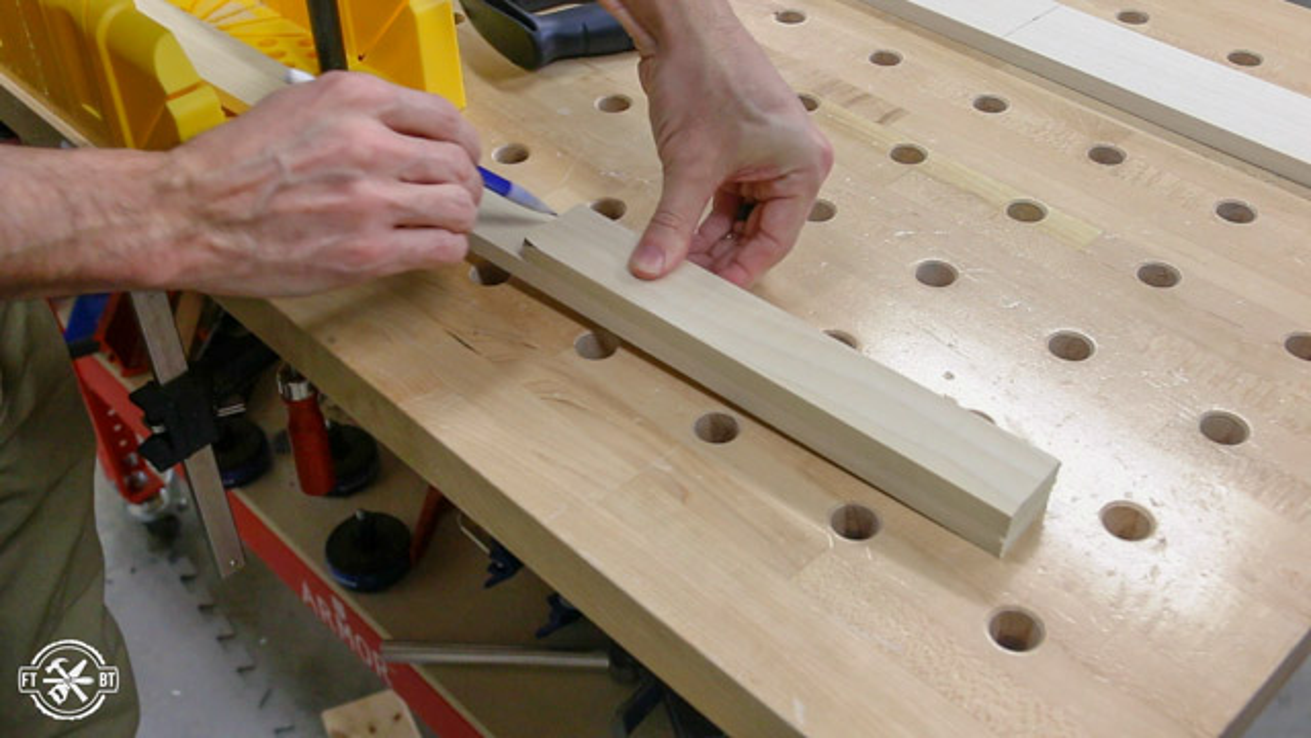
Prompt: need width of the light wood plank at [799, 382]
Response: 42 mm.

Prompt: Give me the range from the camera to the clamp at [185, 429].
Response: 935 mm.

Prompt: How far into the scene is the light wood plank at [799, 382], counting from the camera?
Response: 757 mm.

